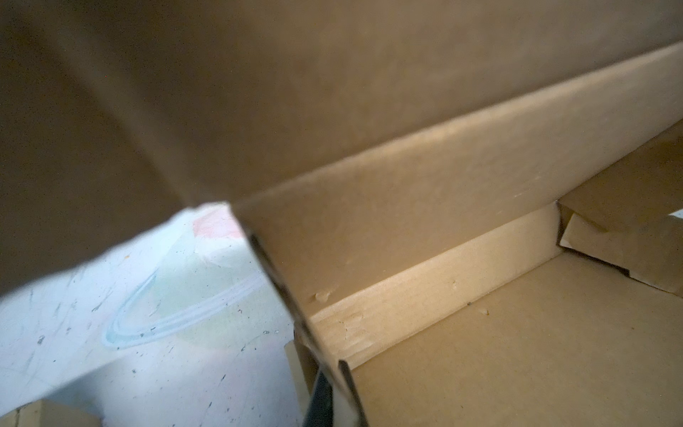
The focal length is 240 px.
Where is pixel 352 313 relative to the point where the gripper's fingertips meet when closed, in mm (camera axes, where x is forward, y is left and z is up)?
(85, -16, -5)

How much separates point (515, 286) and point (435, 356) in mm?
98

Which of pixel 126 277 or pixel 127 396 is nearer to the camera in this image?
pixel 127 396

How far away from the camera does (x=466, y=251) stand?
20.1 centimetres

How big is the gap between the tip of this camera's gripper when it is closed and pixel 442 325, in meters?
0.14

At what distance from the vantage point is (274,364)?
0.640ft

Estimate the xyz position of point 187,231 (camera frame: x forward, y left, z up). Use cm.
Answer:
(30.3, 18.4, 0.2)

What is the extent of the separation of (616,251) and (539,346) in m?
0.11

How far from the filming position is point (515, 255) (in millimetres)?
215

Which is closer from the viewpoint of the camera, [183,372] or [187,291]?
[183,372]

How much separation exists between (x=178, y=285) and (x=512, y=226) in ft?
1.08

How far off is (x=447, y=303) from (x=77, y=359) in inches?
12.64

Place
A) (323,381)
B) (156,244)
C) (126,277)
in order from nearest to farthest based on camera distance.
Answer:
1. (323,381)
2. (126,277)
3. (156,244)

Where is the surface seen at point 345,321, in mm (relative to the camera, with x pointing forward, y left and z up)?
(178, -10, -62)

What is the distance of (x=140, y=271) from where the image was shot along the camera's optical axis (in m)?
0.27

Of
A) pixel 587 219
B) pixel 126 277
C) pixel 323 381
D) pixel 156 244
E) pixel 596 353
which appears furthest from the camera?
pixel 156 244

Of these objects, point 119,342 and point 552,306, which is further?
point 119,342

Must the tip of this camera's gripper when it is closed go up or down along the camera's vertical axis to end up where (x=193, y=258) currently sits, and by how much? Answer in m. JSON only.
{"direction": "up", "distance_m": 0.024}

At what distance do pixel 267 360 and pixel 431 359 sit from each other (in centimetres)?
12.8

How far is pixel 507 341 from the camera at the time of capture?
177 mm

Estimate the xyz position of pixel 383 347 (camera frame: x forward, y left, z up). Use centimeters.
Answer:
(18.7, -4.0, -8.3)

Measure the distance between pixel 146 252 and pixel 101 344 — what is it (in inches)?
3.96

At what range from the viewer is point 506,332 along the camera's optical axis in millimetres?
182

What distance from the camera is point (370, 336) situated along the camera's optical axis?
183 millimetres

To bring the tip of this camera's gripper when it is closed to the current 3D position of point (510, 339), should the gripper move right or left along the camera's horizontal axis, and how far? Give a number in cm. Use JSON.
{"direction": "right", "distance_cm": 13.4}

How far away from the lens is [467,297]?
8.12 inches

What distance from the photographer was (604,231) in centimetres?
20.1
